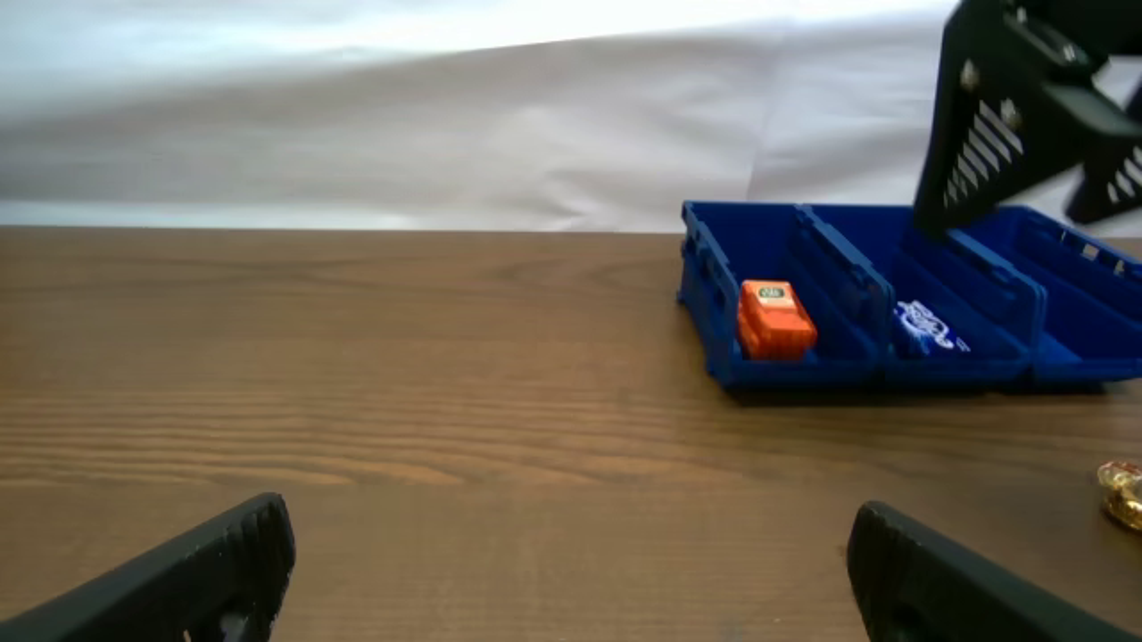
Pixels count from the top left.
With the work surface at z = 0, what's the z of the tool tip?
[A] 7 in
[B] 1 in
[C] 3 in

[A]

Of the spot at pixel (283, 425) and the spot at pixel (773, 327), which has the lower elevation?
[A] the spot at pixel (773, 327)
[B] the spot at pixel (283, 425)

[B]

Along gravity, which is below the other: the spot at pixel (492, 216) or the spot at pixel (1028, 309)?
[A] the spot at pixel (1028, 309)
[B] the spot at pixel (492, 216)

[B]

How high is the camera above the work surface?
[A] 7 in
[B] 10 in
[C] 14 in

[B]

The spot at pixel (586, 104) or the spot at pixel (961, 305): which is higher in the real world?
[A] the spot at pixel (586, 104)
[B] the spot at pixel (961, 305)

[A]

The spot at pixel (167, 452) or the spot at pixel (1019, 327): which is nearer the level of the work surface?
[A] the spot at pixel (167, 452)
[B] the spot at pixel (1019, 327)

[A]

